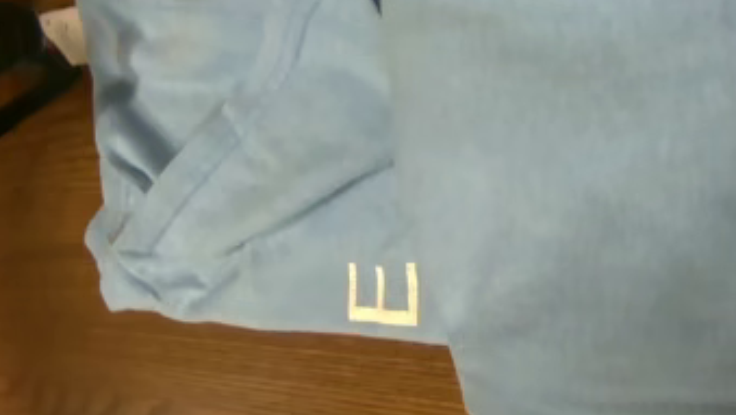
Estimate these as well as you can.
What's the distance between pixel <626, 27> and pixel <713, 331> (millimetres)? Roughly 80 mm in a straight line.
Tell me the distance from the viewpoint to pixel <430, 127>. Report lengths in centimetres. Looks like 20.1 cm.
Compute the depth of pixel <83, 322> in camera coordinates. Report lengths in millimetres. Pixel <83, 322> sits about 419 mm away.
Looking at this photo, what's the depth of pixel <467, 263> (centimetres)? That's 20.6 cm.
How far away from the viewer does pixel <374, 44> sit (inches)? That's 8.8 in.
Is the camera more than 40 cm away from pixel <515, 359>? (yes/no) No
